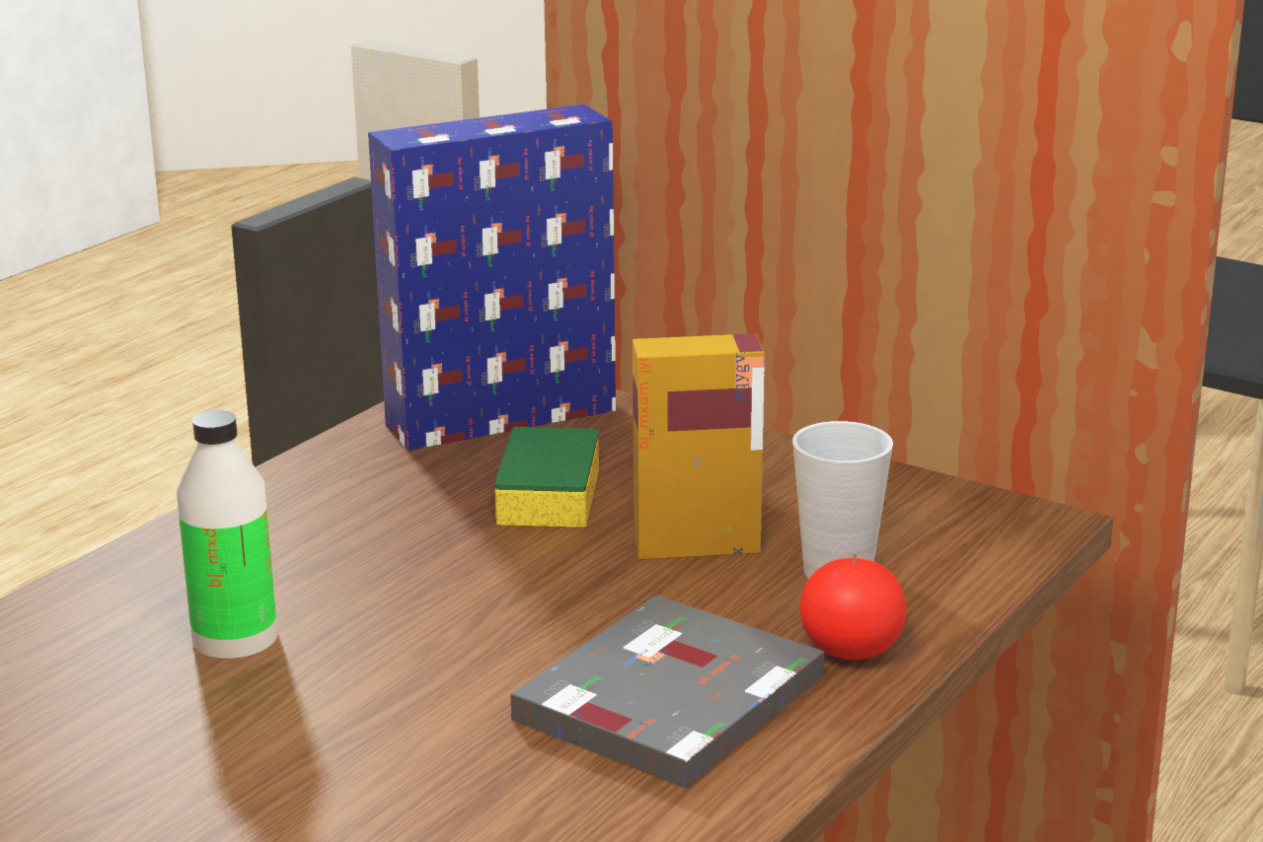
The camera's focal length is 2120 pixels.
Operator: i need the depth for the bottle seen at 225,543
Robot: 1.48 m
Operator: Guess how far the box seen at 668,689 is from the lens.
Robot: 1.43 m
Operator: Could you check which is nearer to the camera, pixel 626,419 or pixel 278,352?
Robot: pixel 626,419
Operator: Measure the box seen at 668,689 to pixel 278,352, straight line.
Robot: 1.51 m
